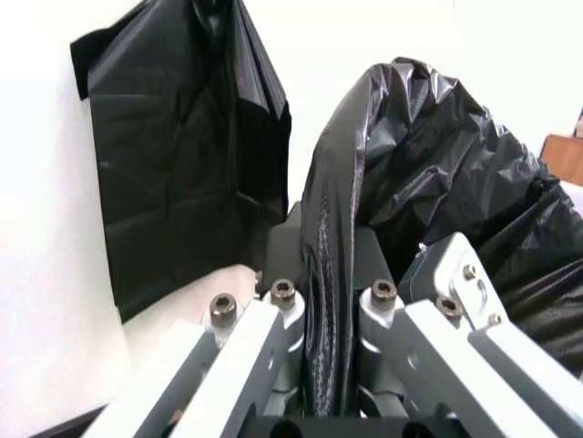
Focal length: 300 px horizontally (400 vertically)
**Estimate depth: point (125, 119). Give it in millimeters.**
Approximately 369 mm.

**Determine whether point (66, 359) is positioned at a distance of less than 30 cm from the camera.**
no

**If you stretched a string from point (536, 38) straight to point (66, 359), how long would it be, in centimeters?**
Close to 147.1 cm.

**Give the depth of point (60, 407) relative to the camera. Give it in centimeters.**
Around 45.4 cm.

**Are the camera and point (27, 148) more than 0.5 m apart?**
no

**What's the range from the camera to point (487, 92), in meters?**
That's 0.946 m.

